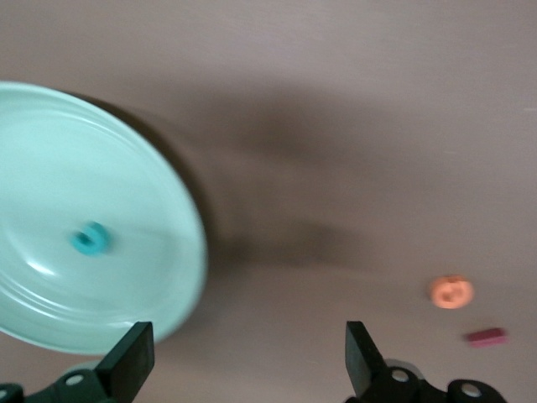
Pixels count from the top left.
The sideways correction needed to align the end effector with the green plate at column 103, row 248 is 4 in left.
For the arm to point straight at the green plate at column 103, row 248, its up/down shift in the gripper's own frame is 1 in up.
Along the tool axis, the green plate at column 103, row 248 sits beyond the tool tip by 3 in.
